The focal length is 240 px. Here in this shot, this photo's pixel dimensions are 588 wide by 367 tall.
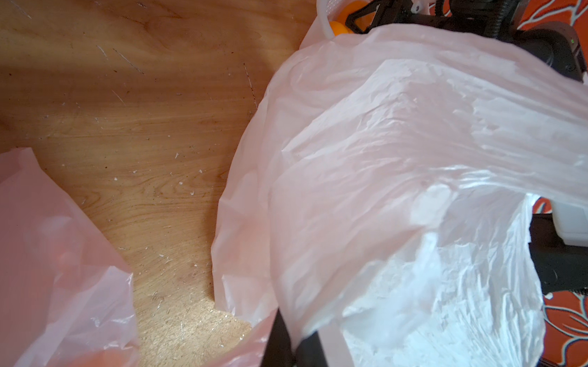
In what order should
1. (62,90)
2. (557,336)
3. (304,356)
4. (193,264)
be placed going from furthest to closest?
1. (557,336)
2. (193,264)
3. (62,90)
4. (304,356)

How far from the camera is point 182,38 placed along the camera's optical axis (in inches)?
11.17

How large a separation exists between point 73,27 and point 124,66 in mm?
48

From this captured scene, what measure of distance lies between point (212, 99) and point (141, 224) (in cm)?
16.5

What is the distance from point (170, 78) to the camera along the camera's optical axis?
27.7cm

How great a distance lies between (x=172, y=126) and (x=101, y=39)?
3.97 inches

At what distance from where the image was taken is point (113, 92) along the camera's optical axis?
0.247 metres

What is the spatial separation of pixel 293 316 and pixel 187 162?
255 millimetres

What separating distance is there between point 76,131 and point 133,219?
0.098m

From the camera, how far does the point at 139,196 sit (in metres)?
0.263

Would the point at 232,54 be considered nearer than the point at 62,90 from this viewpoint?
No

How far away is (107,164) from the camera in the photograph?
246mm

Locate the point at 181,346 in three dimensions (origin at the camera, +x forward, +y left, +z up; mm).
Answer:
(292, 137, -185)

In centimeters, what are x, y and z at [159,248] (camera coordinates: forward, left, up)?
(27.6, 15.6, -7.0)

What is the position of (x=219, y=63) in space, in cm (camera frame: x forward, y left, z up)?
(31.0, 9.9, 15.0)

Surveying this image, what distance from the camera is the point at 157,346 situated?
27.8 cm

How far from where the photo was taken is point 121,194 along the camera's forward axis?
254mm

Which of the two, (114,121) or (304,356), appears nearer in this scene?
(304,356)

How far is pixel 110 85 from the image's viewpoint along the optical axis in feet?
0.807

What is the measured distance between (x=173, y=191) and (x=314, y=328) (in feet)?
0.843

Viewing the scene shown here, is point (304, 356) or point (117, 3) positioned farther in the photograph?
point (117, 3)

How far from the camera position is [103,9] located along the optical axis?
240 millimetres

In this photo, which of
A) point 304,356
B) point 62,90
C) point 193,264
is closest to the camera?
point 304,356
